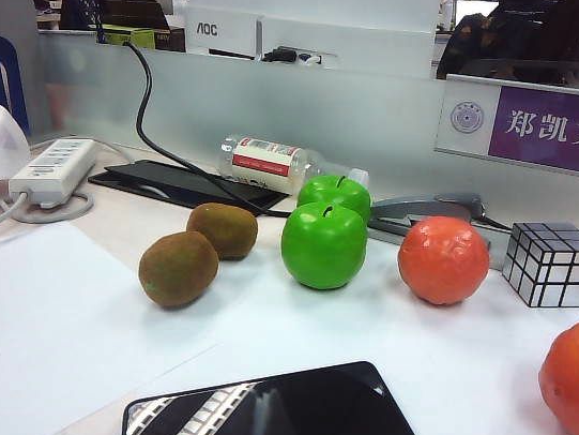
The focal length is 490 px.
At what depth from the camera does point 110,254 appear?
50.7cm

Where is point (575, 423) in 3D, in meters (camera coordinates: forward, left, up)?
(0.279, -0.165, -0.119)

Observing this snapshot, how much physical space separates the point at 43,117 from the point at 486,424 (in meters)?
0.863

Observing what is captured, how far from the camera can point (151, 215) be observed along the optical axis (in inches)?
23.40

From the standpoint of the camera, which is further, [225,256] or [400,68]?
[400,68]

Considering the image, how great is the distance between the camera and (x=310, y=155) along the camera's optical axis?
0.635m

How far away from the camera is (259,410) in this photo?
1.011 ft

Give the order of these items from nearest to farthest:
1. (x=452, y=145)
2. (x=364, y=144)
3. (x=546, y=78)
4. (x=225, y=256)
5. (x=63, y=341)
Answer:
(x=63, y=341), (x=225, y=256), (x=452, y=145), (x=364, y=144), (x=546, y=78)

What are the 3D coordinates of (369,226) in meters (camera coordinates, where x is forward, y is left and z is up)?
(0.565, -0.094, -0.011)

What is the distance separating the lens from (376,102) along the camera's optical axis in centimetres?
60.1

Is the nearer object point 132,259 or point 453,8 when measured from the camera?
point 132,259

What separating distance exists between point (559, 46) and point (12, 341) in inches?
54.97

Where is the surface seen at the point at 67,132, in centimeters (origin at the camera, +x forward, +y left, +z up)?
(89.9, 40.1, 15.5)

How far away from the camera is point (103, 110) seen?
839 mm

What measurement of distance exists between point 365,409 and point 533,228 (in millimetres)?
252

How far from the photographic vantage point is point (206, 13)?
0.938 metres

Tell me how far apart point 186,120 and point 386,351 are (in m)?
0.517

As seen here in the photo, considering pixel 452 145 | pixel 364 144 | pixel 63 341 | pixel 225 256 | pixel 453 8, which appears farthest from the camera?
pixel 453 8

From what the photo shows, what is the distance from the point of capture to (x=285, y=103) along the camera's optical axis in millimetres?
666

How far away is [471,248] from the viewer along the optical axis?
1.315 ft

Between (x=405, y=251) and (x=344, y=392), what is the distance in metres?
0.147

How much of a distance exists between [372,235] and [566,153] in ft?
0.738

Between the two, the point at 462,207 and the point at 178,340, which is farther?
the point at 462,207
